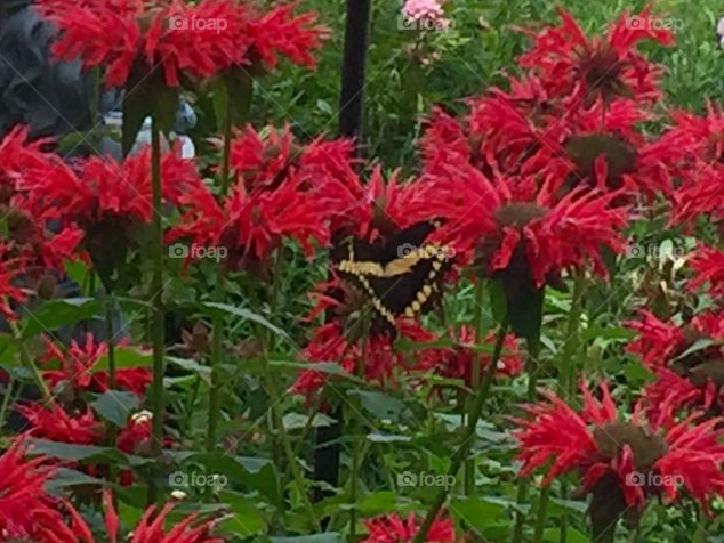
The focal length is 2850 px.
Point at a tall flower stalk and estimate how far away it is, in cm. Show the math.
Position in the image: (467, 438)
Edges: (421, 541), (506, 329)
Apparent size = √((506 − 421)² + (541 − 329)²) = 228 px
Real size ≈ 11.6 cm
Distance from the camera = focal length × real size / apparent size = 2850 × 11.6 / 228 = 145.0 cm
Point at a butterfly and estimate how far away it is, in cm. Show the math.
Position in the image: (397, 273)
Edges: (364, 293), (445, 246)
Apparent size = √((445 − 364)² + (293 − 246)²) = 94 px
Real size ≈ 5.1 cm
Distance from the camera = focal length × real size / apparent size = 2850 × 5.1 / 94 = 154.6 cm
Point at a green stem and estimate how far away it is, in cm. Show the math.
Position in the image: (155, 296)
Edges: (155, 121), (155, 497)
Apparent size = 497 − 121 = 376 px
Real size ≈ 20.2 cm
Distance from the camera = focal length × real size / apparent size = 2850 × 20.2 / 376 = 153.1 cm
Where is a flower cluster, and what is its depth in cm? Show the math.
Position in the image: (169, 30)
Edges: (39, 9), (318, 43)
Apparent size = √((318 − 39)² + (43 − 9)²) = 281 px
Real size ≈ 15.2 cm
Distance from the camera = focal length × real size / apparent size = 2850 × 15.2 / 281 = 154.2 cm
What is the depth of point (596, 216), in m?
1.441
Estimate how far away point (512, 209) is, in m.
1.441
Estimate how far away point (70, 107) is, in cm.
227.8
